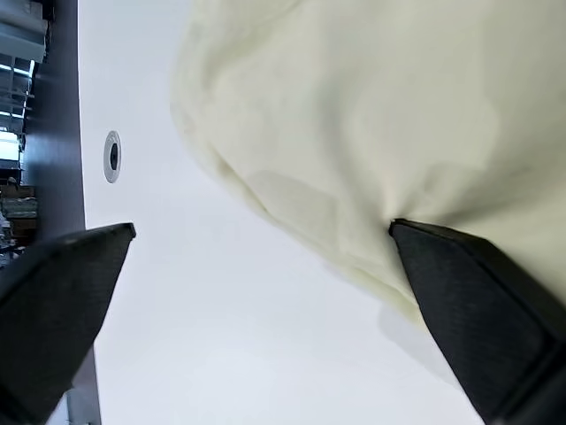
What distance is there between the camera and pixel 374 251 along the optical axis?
0.10 meters

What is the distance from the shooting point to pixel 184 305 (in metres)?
0.24

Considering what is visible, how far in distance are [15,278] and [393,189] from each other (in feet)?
0.35

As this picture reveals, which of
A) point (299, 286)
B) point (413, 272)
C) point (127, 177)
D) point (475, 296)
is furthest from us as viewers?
point (127, 177)

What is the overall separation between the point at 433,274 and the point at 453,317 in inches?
0.47

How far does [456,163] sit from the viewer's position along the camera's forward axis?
9.1 cm

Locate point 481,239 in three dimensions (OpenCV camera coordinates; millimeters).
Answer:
(50, 3, 67)

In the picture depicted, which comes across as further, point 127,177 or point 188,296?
point 127,177

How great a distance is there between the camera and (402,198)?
9.4 cm

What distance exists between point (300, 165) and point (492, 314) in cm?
8.5

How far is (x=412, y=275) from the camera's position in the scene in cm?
8.4

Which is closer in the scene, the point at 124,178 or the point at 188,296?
the point at 188,296

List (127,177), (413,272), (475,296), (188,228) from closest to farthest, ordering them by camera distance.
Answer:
(475,296) < (413,272) < (188,228) < (127,177)

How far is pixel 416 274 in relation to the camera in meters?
0.08

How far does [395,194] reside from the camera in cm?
9.6

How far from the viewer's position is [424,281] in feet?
0.26

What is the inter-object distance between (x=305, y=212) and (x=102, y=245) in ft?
0.23

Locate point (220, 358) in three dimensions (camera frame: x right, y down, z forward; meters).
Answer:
(-0.047, 0.099, 0.202)

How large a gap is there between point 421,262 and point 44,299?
9.7 centimetres

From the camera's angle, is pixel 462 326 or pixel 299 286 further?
pixel 299 286

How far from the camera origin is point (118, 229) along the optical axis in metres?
0.09

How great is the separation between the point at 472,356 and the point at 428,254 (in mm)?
26

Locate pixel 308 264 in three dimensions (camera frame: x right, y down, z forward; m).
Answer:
(0.013, 0.020, 0.136)
